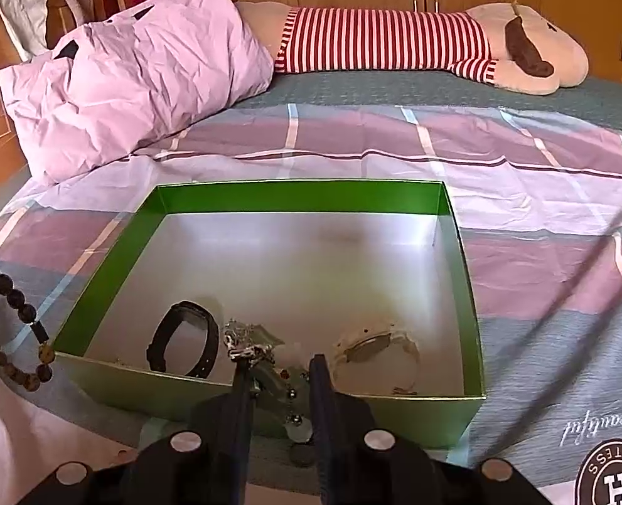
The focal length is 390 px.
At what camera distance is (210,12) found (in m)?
0.671

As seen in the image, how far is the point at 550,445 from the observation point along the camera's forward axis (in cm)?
20.4

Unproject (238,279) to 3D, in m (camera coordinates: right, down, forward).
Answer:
(-0.068, 0.025, 0.355)

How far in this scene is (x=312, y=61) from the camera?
2.865 ft

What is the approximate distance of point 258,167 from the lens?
0.516 metres

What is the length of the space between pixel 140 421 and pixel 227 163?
38.4cm

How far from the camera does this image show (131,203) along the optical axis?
0.489m

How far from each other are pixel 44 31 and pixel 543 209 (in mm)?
966

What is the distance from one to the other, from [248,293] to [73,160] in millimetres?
451

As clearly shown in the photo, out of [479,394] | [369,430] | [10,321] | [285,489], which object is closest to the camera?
[369,430]

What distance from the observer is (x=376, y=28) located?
832mm

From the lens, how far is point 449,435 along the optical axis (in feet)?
0.669

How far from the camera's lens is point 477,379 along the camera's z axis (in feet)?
0.606

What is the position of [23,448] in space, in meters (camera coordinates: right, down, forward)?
(-0.233, 0.159, 0.220)

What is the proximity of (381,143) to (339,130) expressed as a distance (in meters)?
0.074

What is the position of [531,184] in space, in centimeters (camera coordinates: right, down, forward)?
(29.2, -9.1, 44.5)

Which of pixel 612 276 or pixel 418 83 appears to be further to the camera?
pixel 418 83

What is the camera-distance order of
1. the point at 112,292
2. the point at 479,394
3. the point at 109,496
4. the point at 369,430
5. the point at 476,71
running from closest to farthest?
the point at 109,496 → the point at 369,430 → the point at 479,394 → the point at 112,292 → the point at 476,71

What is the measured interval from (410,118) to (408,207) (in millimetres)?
327

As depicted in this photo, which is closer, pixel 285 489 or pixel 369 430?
pixel 369 430

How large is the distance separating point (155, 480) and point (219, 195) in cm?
32.2

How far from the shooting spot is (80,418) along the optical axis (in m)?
0.246
